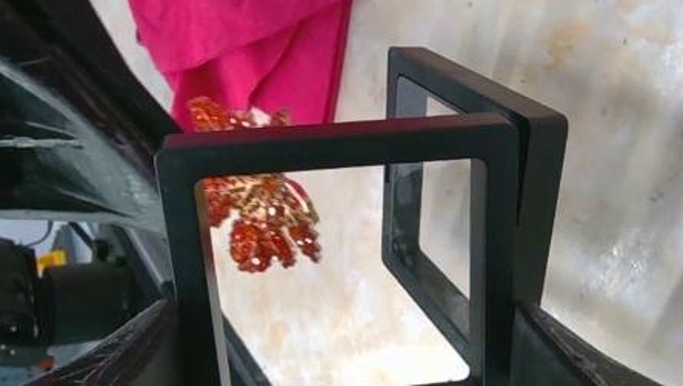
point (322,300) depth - 0.299 m
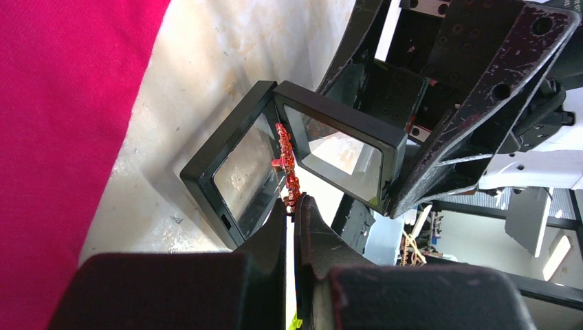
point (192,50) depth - 0.129 m
